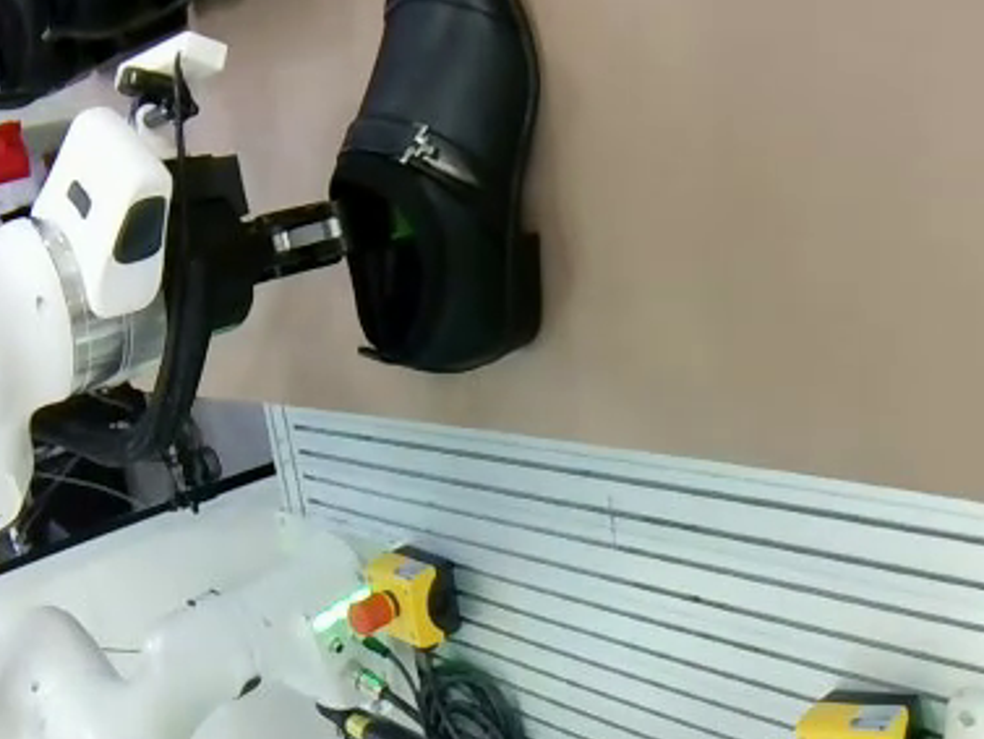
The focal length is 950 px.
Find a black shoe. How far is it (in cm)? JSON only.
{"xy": [429, 178], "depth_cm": 47.0}
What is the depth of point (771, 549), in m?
0.665
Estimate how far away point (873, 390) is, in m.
0.423
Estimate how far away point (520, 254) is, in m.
0.514
